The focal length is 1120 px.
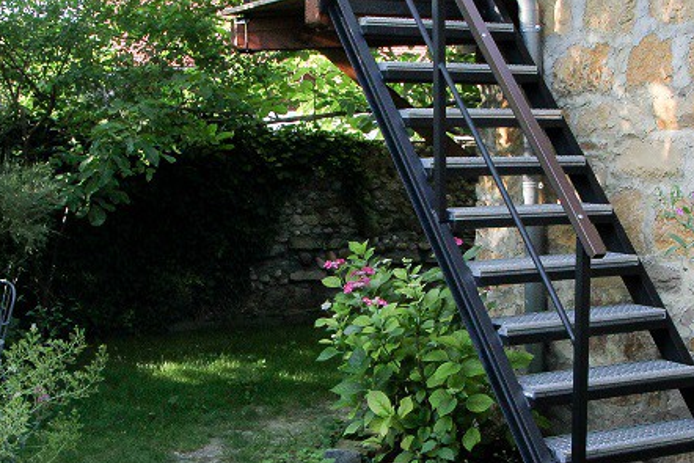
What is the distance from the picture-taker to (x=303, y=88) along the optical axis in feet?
30.1

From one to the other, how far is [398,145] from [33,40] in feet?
13.5

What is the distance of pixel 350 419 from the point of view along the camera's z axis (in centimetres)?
564

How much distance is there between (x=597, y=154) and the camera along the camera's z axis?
4990 mm

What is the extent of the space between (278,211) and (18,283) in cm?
250

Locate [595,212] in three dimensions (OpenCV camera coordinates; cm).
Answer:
(105, -8, 477)

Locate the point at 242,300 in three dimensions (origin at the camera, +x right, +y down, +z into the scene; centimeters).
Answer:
(-94, 62, 1001)

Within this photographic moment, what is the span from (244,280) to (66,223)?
1.75 m

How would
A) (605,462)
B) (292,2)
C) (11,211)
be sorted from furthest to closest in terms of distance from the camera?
(11,211) > (292,2) > (605,462)

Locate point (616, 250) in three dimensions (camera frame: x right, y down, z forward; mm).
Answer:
(1143, 80, 4799)

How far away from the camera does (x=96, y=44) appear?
326 inches

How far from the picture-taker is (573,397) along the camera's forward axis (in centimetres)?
389

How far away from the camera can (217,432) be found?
6200 mm

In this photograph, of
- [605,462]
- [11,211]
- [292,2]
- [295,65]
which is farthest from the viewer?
[295,65]

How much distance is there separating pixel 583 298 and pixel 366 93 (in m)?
1.70

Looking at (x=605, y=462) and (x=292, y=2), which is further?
(x=292, y=2)

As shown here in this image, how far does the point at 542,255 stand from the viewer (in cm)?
529

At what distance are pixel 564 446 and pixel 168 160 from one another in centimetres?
524

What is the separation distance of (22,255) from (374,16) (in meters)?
4.21

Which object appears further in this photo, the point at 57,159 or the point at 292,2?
the point at 57,159

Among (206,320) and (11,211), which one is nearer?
(11,211)

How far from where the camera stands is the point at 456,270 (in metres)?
4.55

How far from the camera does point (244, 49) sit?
19.9 ft
